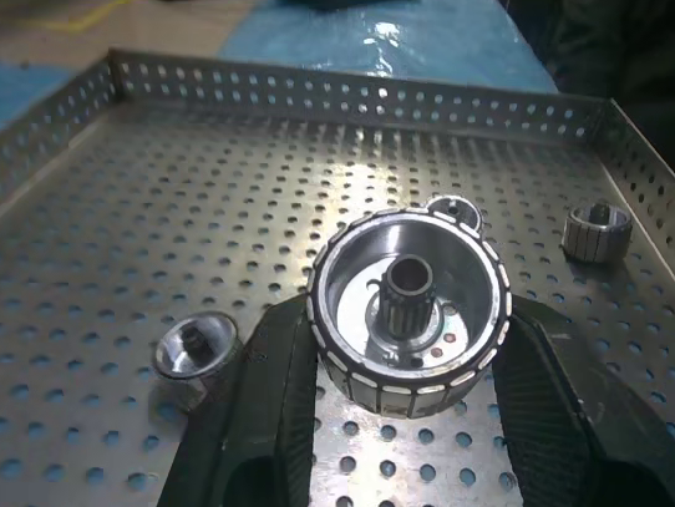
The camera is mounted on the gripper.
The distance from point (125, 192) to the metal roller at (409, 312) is 29 cm.
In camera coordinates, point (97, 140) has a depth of 38 cm.
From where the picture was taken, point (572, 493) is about 6 cm away.
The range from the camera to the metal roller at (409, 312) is 9 cm.
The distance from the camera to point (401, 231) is 10 cm.
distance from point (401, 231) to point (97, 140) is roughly 35 cm
